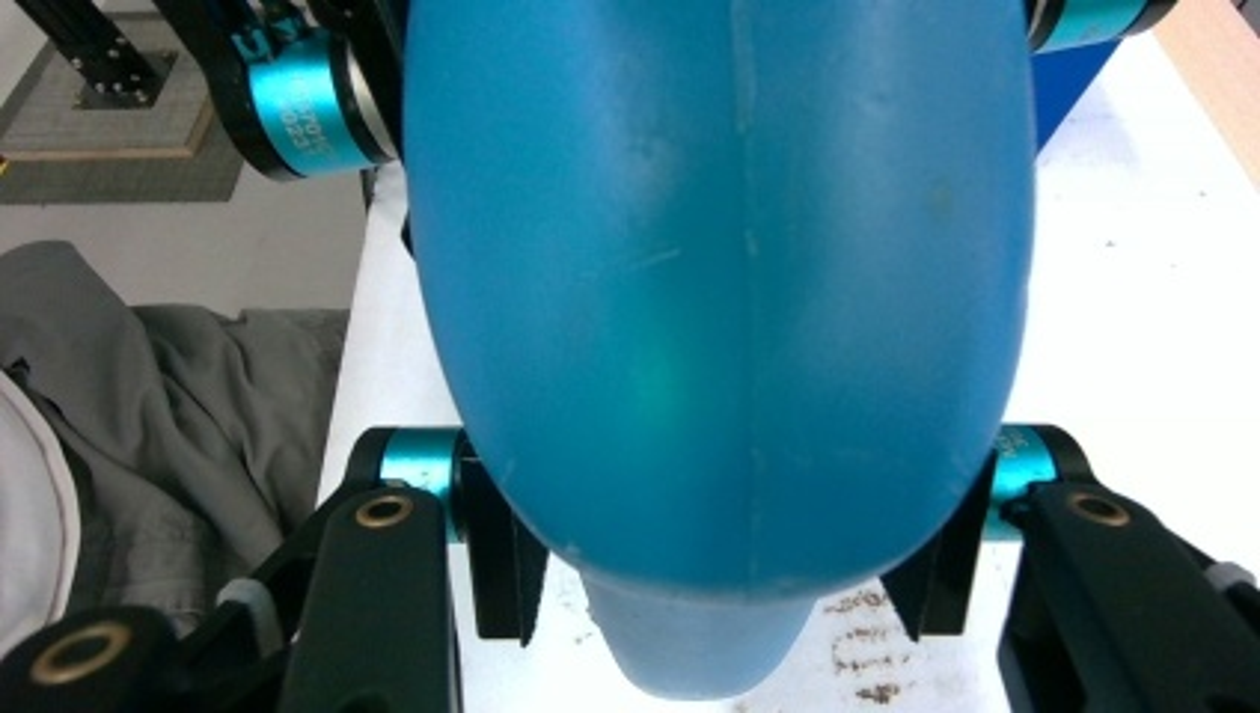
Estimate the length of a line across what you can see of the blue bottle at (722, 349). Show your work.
Real span ≈ 5.3 cm
Edges: (438, 349), (1017, 349)
Span in pixels = 1017 − 438 = 579 px
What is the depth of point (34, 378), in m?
0.301
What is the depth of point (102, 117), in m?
1.301
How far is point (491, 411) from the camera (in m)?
0.059
